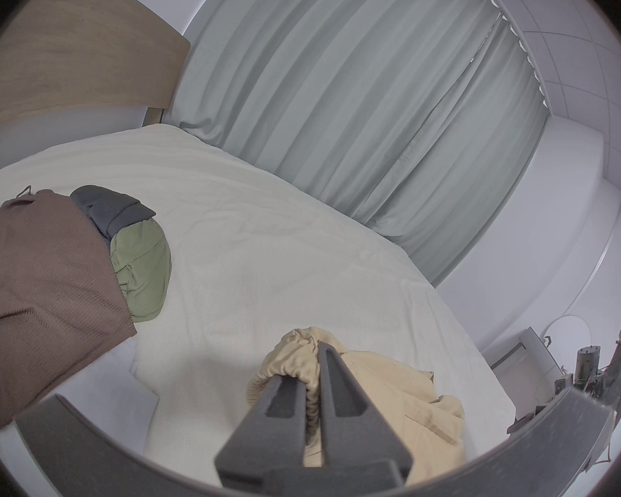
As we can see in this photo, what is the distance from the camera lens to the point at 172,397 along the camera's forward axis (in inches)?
5.06

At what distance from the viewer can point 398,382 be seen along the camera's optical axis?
8.17 inches

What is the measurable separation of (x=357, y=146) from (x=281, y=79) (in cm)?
58.6

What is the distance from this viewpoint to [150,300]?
0.585 feet

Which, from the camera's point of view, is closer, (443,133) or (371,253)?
(371,253)

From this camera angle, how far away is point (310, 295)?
1.250 feet

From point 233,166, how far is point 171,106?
21.41 inches

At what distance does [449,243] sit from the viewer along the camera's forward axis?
5.106 ft

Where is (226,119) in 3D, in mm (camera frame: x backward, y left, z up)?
(-862, 471, 724)

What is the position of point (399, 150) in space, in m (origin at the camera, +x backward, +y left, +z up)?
(-1.078, -0.589, 0.653)

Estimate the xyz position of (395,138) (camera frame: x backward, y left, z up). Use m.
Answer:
(-1.044, -0.556, 0.714)

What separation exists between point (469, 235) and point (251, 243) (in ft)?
6.746

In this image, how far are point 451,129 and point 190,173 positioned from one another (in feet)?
5.199

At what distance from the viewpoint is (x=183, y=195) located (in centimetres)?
39.2

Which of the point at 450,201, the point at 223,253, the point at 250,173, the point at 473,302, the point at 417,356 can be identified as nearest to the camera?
the point at 223,253

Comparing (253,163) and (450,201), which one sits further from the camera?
(450,201)

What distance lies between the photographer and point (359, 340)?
34.8cm

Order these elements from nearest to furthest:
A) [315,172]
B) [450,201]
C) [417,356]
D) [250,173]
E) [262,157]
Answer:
[417,356] < [250,173] < [262,157] < [315,172] < [450,201]

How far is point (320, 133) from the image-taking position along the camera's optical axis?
0.976 meters

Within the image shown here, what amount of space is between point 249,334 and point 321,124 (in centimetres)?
110.6

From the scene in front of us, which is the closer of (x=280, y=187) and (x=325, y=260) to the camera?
(x=325, y=260)

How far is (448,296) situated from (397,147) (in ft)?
5.268

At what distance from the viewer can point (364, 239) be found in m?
1.011
